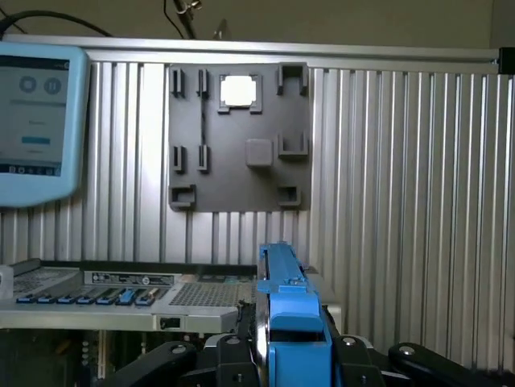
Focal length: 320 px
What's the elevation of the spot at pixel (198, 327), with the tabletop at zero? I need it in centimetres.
Its height is 16.7cm.
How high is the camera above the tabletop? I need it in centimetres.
The camera is at 47.1cm.
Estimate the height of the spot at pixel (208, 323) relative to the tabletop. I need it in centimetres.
Its height is 16.7cm.
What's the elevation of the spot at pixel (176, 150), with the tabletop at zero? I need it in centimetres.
Its height is 1.7cm.
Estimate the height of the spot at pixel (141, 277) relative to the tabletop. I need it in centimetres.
It's 1.6cm up.
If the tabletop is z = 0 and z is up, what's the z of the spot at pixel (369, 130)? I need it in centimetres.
Its height is 0.0cm.
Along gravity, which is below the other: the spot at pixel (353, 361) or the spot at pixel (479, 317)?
The spot at pixel (479, 317) is lower.
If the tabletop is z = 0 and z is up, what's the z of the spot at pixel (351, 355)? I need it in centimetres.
Its height is 38.2cm.
